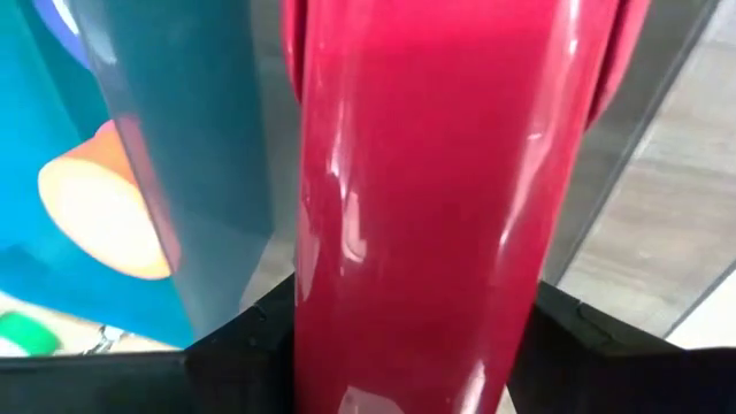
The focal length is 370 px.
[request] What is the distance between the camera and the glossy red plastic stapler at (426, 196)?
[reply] 57 mm
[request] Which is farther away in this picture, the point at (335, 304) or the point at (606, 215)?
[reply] the point at (606, 215)
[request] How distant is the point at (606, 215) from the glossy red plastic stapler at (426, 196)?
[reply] 127 mm
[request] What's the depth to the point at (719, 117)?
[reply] 120 mm
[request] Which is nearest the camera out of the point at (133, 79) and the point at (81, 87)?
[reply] the point at (133, 79)
